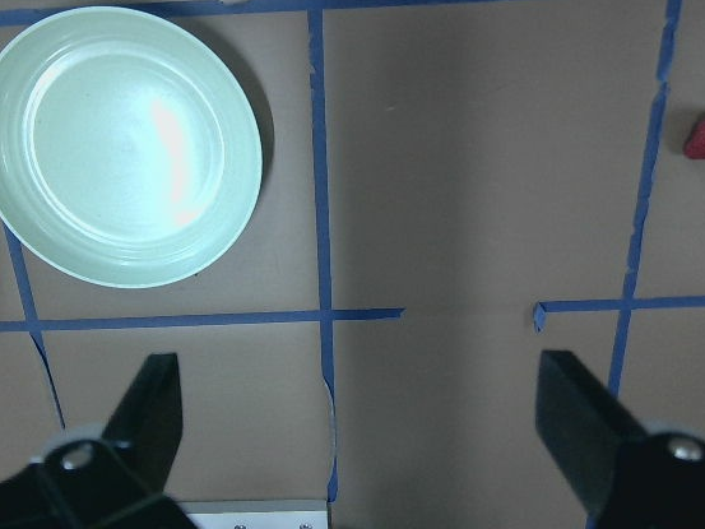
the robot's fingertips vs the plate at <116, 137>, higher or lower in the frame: lower
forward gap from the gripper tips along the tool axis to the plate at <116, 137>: 0.273 meters
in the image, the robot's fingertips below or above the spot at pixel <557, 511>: above
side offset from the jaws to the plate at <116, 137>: 0.157 meters left
